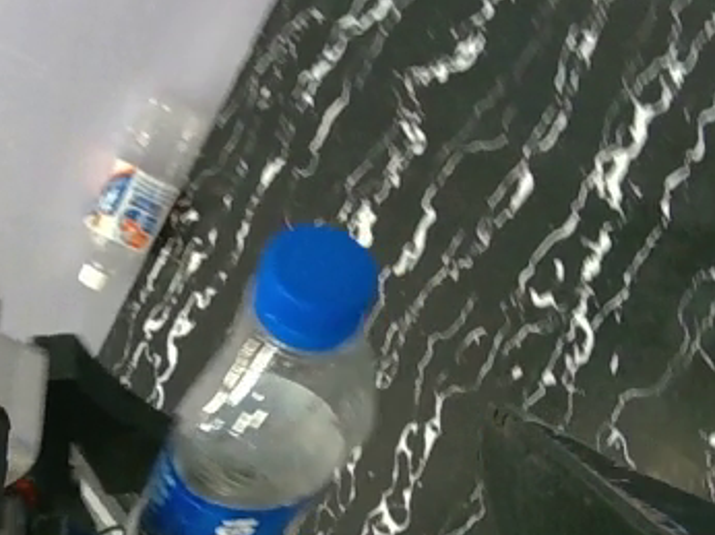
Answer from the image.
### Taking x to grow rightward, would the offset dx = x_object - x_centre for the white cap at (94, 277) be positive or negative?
negative

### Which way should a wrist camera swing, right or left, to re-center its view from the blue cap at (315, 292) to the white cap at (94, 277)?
left

